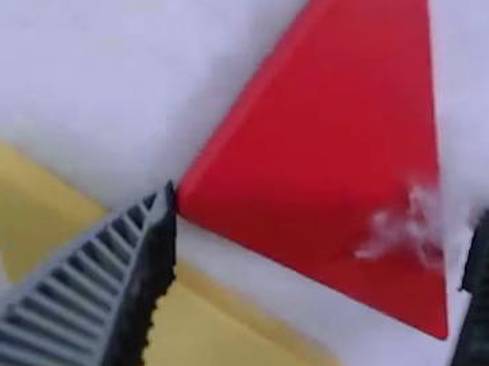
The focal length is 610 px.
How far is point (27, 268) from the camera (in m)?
0.125
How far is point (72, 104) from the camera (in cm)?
11.3
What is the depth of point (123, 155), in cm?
11.8
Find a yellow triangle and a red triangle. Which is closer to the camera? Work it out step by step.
Yellow triangle: at (210, 343), depth ≈ 13.4 cm
Red triangle: at (345, 126), depth ≈ 10.6 cm
Depths: 10.6 < 13.4
Closer to the camera: red triangle
